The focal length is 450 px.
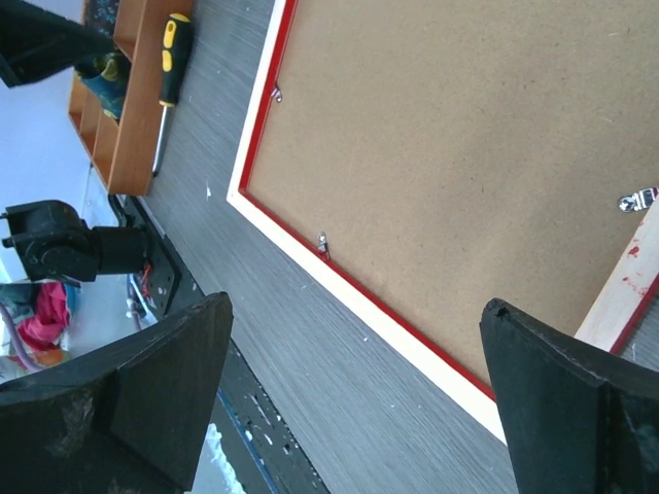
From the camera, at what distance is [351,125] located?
0.31 metres

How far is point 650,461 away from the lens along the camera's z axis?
5.9 centimetres

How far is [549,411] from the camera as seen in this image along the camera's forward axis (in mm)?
93

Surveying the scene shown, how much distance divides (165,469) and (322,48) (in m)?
0.31

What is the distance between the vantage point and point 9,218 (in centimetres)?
51.1

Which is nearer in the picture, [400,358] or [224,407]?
[400,358]

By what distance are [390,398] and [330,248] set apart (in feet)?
0.38

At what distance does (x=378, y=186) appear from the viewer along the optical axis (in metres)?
0.29

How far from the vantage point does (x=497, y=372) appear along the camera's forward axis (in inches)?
5.06

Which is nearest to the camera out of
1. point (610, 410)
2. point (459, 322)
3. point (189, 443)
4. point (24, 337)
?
point (610, 410)

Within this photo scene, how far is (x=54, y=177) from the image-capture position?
2.653ft

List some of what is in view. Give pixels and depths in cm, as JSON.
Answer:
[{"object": "orange wooden compartment tray", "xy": [128, 133], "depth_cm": 57.1}, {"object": "yellow-and-black screwdriver", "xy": [175, 51], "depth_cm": 51.7}]

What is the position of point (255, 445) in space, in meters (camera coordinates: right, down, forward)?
(-0.069, 0.189, 0.427)

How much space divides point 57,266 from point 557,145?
0.52m

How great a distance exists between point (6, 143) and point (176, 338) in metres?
0.81

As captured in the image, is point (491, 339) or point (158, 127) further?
point (158, 127)

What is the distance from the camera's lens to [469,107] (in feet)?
0.80

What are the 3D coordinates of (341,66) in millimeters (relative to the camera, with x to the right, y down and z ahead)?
(9, -130, 322)
